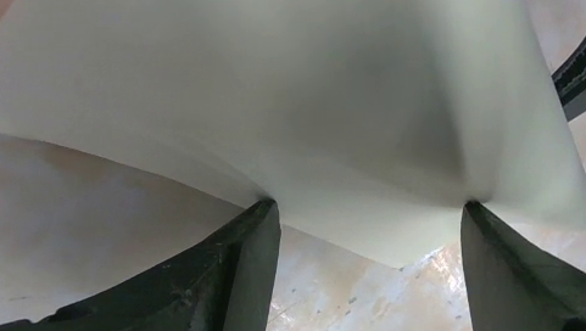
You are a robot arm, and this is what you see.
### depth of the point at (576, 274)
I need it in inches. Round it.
3 in

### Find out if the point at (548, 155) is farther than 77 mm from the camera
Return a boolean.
True

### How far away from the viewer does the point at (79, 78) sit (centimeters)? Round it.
12 cm

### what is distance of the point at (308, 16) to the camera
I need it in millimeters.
132 mm

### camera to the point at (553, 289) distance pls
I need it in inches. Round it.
3 in

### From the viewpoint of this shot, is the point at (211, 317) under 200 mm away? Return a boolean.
True

